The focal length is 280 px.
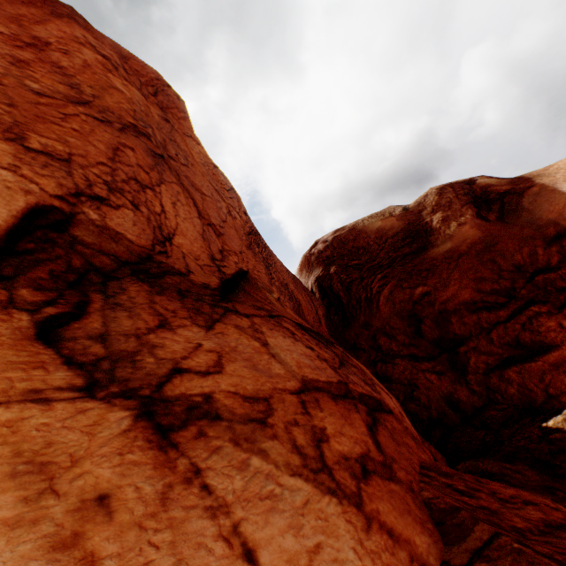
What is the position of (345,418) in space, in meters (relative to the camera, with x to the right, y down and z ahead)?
(0.68, 1.48, 3.08)

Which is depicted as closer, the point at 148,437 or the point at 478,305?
the point at 148,437

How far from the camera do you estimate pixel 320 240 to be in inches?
645

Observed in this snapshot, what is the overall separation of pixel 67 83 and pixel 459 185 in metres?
14.8

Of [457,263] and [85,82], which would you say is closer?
[85,82]

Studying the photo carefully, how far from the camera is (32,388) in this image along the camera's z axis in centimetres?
200

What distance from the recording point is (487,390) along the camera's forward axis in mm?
9789

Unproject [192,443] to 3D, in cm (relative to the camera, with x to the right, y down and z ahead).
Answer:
(-66, 116, 205)

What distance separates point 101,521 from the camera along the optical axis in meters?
1.49

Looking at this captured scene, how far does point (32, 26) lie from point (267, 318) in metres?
7.84

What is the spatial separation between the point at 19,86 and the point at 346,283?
12.2 m

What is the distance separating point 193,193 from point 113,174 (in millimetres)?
2297

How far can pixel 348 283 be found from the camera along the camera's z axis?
45.1ft

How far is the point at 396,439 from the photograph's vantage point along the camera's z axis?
3490mm

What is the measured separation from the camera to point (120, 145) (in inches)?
211

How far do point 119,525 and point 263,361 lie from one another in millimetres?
2054

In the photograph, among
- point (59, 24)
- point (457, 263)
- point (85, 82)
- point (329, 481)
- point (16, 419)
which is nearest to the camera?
point (16, 419)

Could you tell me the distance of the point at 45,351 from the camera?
2.33 metres

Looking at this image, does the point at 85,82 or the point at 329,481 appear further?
the point at 85,82

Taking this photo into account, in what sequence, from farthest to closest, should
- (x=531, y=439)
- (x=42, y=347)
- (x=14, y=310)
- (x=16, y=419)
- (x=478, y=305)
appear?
1. (x=478, y=305)
2. (x=531, y=439)
3. (x=14, y=310)
4. (x=42, y=347)
5. (x=16, y=419)

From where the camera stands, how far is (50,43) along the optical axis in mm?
5980

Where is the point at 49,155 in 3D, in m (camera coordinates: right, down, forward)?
(-3.30, -1.80, 4.00)

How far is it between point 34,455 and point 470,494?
11.8 ft
